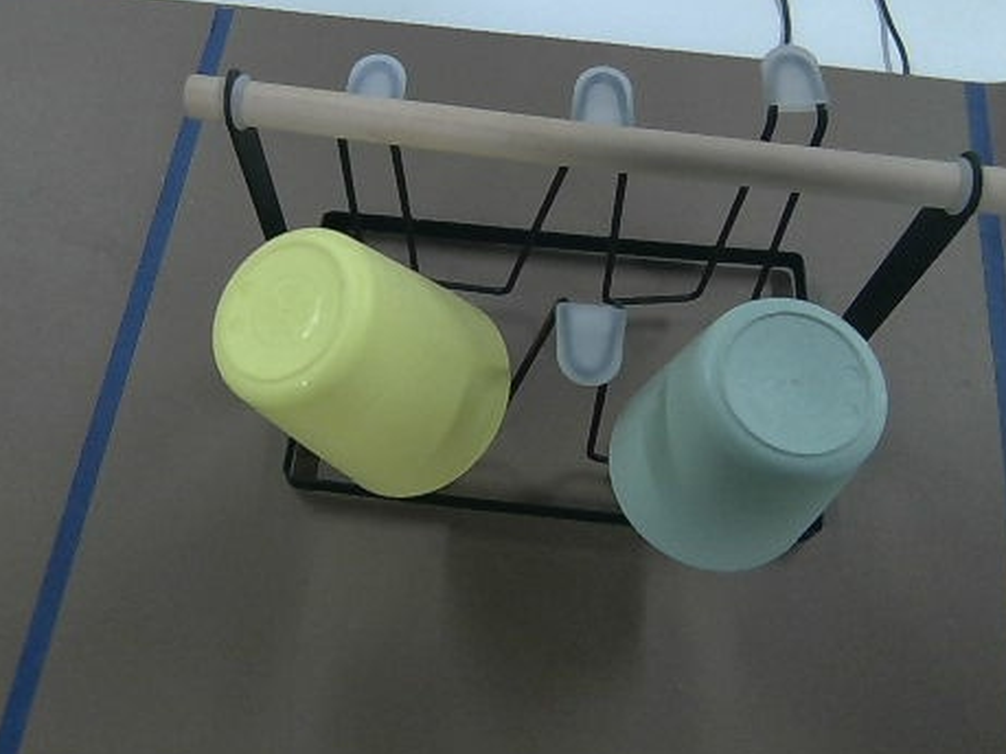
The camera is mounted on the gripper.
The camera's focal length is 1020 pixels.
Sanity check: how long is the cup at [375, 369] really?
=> around 10.3 cm
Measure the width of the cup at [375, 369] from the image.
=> I'd say 6.3 cm.
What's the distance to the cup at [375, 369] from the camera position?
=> About 29.8 cm from the camera.
